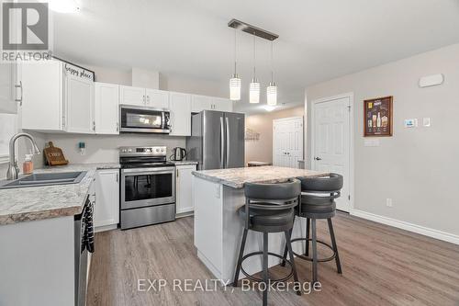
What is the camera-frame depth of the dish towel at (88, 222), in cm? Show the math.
Edge pixels: (88, 198), (88, 251)
Physical size across the view ≈ 33.3 cm
Apparent size = 251 - 198 = 53 px
Focal length ≈ 220 px
Distance from the camera = focal length × physical size / apparent size = 220 × 33.3 / 53 = 138.2 cm
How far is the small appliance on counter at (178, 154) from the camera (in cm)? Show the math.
Edge pixels: (170, 155), (187, 155)
Physical size across the view ≈ 30.6 cm
Apparent size = 187 - 170 = 17 px
Distance from the camera = focal length × physical size / apparent size = 220 × 30.6 / 17 = 396.0 cm
